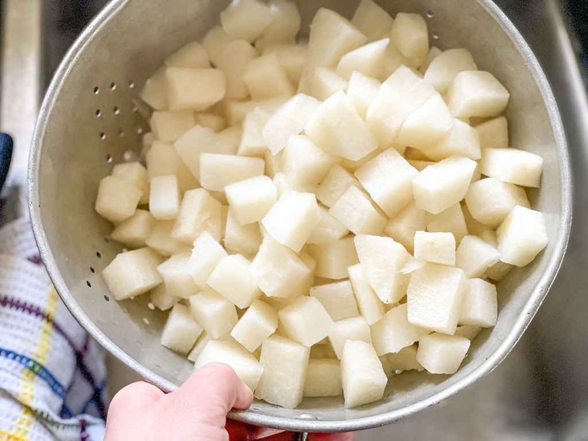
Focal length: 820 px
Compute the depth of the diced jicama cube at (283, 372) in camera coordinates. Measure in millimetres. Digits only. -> 351
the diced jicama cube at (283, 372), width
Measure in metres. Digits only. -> 0.02
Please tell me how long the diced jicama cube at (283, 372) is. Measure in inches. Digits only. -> 1
